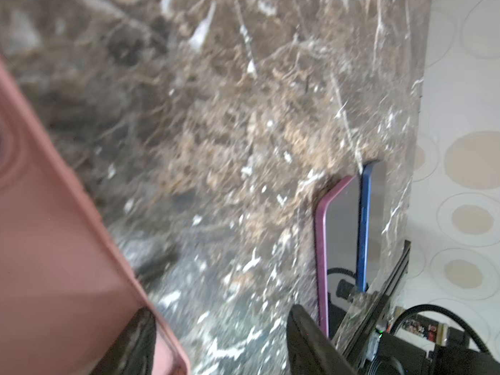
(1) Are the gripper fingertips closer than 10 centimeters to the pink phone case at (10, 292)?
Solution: Yep
